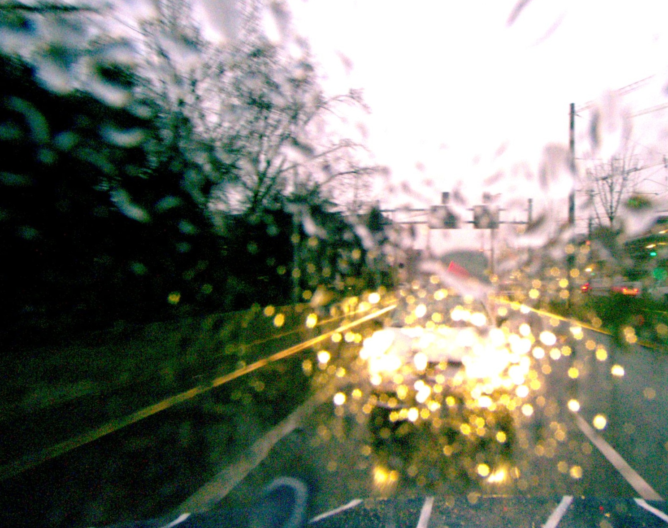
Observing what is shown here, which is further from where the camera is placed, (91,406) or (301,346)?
(301,346)

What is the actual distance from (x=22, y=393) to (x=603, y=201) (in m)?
15.3

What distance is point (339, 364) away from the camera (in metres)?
8.68

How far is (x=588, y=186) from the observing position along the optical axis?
42.8 feet

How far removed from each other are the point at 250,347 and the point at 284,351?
756 millimetres

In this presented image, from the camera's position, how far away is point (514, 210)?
27528 mm

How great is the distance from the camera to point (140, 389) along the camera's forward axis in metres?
6.90

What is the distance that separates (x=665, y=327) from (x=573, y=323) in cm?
290

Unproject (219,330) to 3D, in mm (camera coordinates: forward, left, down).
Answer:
(8898, 2170, 1354)

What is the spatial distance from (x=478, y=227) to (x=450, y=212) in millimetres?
2379

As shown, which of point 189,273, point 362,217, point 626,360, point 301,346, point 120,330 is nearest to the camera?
point 626,360

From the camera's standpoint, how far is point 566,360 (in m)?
7.38

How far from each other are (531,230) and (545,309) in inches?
384

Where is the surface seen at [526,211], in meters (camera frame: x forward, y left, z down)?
(27.34, -13.81, -3.91)

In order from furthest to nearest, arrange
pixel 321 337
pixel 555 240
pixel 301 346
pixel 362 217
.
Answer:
pixel 362 217 > pixel 555 240 > pixel 321 337 > pixel 301 346

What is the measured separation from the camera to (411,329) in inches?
247

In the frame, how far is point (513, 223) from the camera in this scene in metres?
27.5

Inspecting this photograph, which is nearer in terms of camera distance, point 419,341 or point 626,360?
point 419,341

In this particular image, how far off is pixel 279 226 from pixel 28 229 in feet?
53.1

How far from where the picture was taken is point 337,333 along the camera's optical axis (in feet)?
44.2

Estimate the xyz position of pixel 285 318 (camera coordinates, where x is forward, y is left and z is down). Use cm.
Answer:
(1198, 122, 153)

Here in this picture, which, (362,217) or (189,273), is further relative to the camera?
(362,217)

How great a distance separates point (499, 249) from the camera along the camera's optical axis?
138ft
